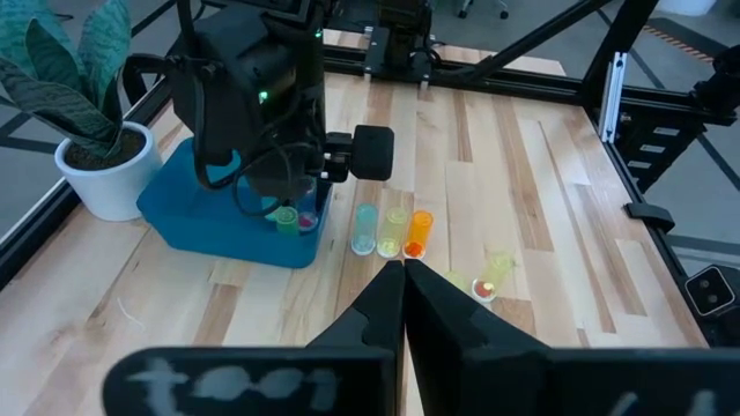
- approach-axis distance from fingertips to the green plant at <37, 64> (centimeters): 23.3
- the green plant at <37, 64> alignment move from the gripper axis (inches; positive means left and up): 11.3, 2.6
